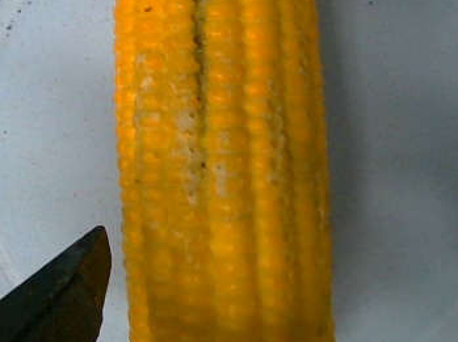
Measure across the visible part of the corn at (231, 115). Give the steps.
Real size: about 4.2 cm
Edges: (118, 121), (324, 111)
Size in the image = sqrt((324 - 118)^2 + (121 - 111)^2) = 206 px
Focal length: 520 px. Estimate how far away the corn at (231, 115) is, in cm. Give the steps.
Distance = focal length * real size / size in the image = 520 * 4.2 / 206 = 10.6 cm
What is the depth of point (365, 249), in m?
0.149
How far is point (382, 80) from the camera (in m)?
0.147
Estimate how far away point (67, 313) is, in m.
0.083
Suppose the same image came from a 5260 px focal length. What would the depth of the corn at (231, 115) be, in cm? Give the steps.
Distance = focal length * real size / size in the image = 5260 * 4.2 / 206 = 107.2 cm
